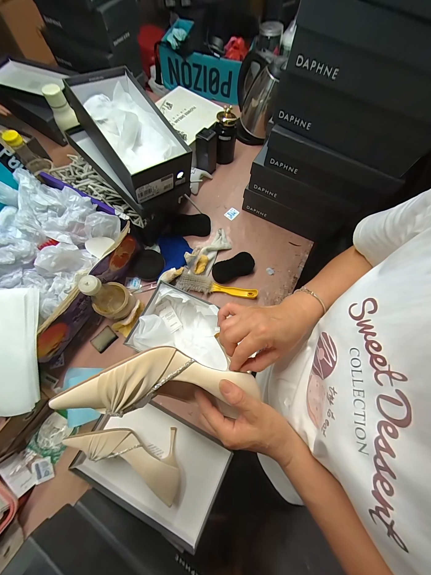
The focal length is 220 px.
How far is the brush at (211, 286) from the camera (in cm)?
62.3
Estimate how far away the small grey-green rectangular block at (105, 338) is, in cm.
57.8
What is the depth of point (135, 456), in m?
0.423
